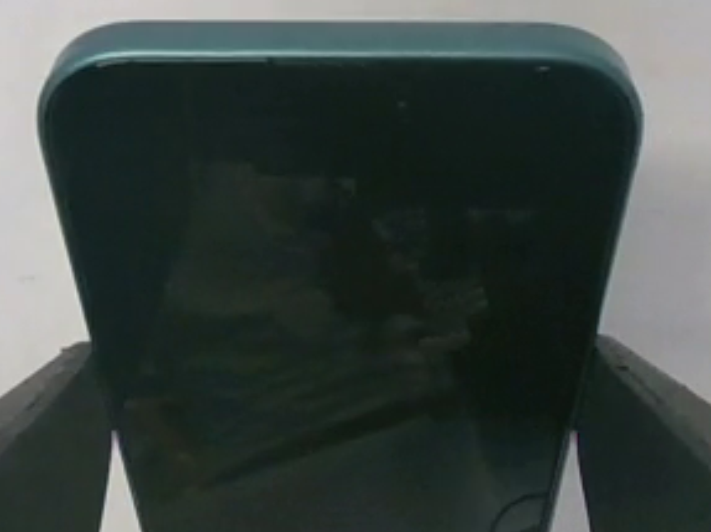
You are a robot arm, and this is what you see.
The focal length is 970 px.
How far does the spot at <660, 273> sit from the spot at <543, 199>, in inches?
6.1 inches
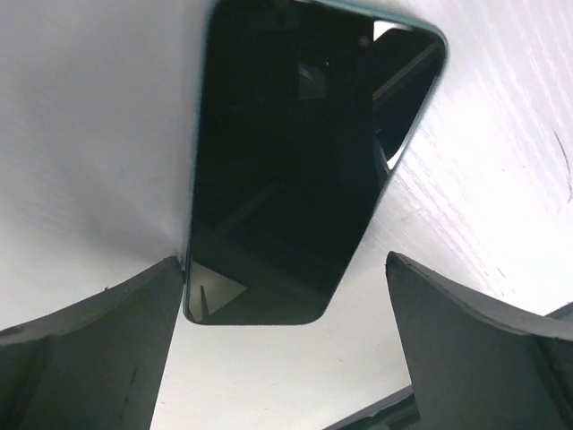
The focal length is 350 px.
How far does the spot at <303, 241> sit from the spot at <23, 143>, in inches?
4.0 inches
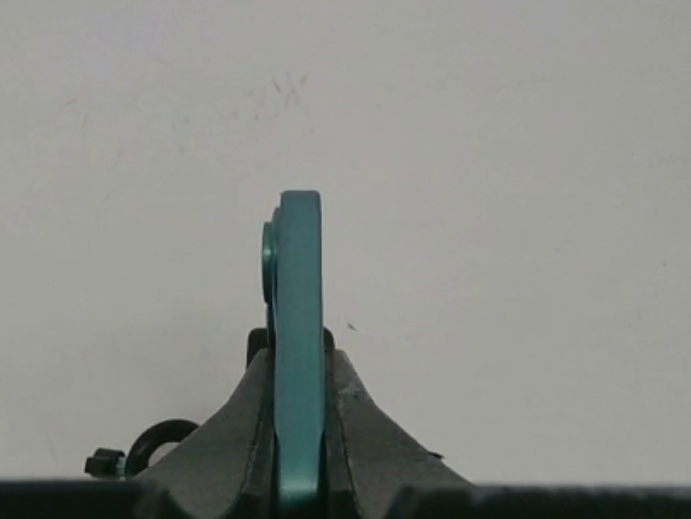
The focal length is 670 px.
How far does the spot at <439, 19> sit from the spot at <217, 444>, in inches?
19.4 inches
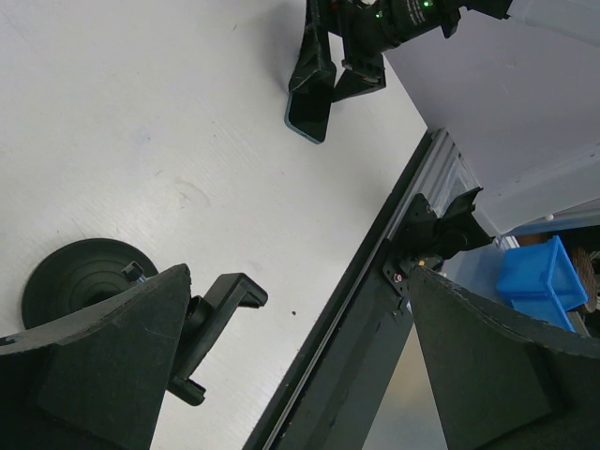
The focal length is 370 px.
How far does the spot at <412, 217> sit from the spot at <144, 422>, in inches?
23.5 inches
